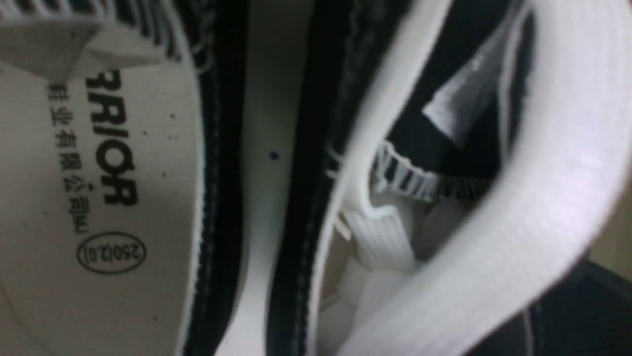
[request] What distance separates the point at [630, 242] from the camera?
A. 7.7 centimeters
B. 14.8 centimeters
C. 28.4 centimeters
[reply] B. 14.8 centimeters
[request] Give me the depth of the point at [625, 333].
A. 4.2 centimeters
B. 9.0 centimeters
[reply] B. 9.0 centimeters
[request] How far does the point at [621, 342] lie from the point of view of this shot?
A. 18.4 centimeters
B. 9.1 centimeters
[reply] B. 9.1 centimeters
[request] Tell me the distance from the viewpoint to the point at [614, 333].
A. 1.4 centimeters
B. 9.2 centimeters
C. 2.7 centimeters
D. 5.0 centimeters
[reply] B. 9.2 centimeters
[request] Not the pixel distance, the real one: how far is the point at [614, 333] from the point at [625, 333]?
[reply] 0.3 centimeters.
